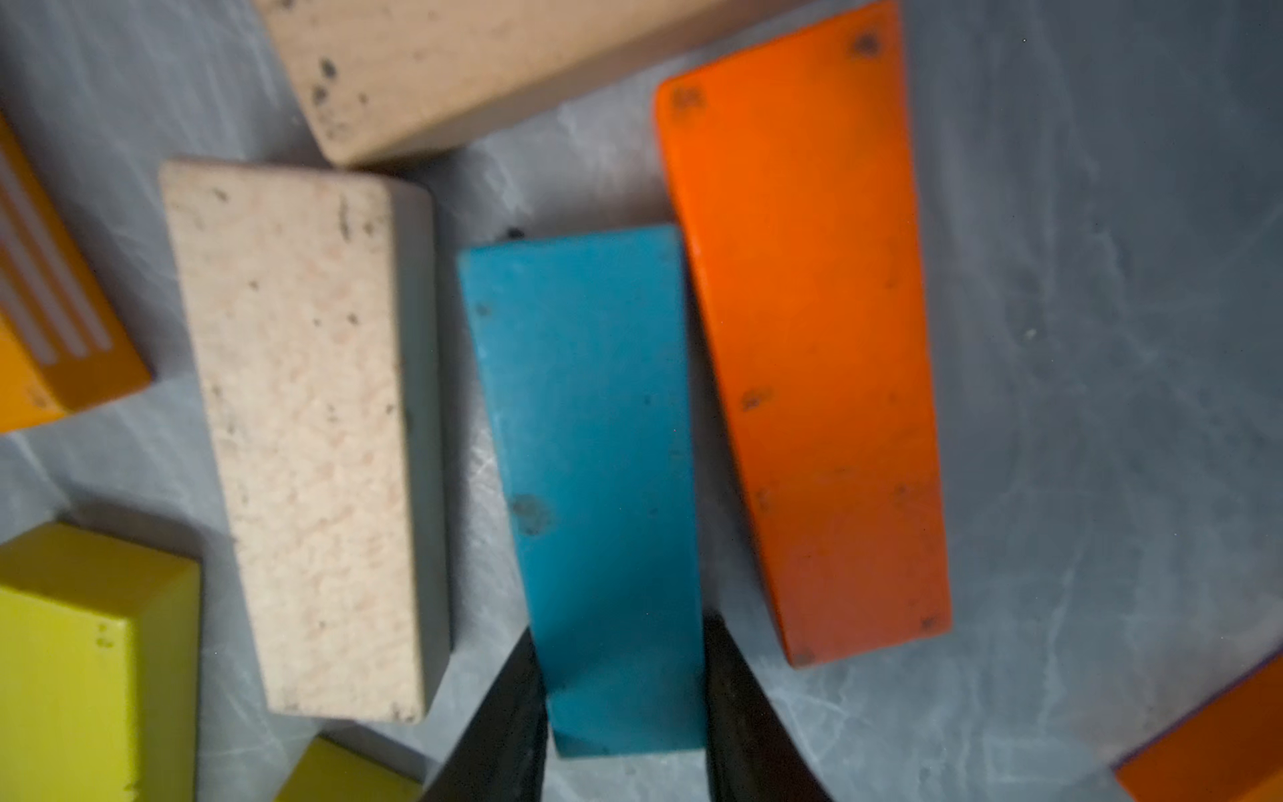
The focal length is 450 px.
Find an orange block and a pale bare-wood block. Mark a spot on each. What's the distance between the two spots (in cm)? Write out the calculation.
Orange block: at (848, 563), depth ~ 7.4 cm
Pale bare-wood block: at (301, 248), depth ~ 6.1 cm
Gap in the image plane ~ 9.2 cm
Depth gap = 7.4 - 6.1 = 1.3 cm
Total distance = sqrt(gap in the image plane**2 + depth gap**2) = sqrt(9.2**2 + 1.3**2) = 9.3 cm
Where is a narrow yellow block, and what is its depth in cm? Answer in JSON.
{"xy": [100, 599], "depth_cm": 8.0}
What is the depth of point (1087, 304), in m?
0.08
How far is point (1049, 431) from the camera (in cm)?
8.3
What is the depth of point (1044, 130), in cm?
6.9
